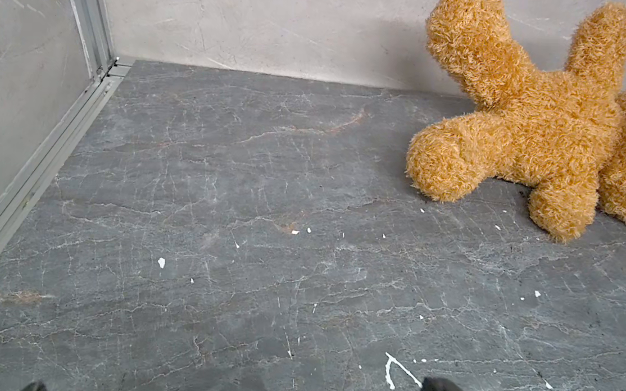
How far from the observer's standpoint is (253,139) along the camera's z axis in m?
0.450

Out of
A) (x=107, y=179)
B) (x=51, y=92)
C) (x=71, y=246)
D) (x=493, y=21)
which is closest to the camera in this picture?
(x=71, y=246)

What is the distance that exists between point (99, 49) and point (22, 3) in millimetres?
151

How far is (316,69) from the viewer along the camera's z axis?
578 millimetres

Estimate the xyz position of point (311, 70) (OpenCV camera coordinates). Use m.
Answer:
(-0.008, -0.177, 0.580)

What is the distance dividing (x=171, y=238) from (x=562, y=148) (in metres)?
0.383

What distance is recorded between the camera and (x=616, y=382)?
32.4cm

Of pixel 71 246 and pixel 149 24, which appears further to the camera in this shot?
pixel 149 24

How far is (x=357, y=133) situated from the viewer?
48.4 centimetres

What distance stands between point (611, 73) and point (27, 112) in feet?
2.107

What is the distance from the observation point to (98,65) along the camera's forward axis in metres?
0.547

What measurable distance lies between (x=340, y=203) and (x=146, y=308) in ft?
0.695

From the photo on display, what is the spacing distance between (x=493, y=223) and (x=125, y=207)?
367 mm

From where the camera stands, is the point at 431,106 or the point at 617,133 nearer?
the point at 617,133

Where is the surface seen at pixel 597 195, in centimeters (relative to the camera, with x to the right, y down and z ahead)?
(26.4, 0.0, 42.2)

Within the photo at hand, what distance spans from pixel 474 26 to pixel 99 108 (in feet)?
1.426

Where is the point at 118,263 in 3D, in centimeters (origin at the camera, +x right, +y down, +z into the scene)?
(-17.3, 5.7, 30.8)

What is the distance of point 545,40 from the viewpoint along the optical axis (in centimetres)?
55.3

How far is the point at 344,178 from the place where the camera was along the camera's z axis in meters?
0.427

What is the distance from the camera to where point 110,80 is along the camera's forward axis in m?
0.511

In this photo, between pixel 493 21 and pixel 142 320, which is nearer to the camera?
pixel 142 320

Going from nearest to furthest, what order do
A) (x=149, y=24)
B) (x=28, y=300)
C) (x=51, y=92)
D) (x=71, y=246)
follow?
(x=28, y=300) → (x=71, y=246) → (x=51, y=92) → (x=149, y=24)

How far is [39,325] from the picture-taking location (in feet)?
0.854
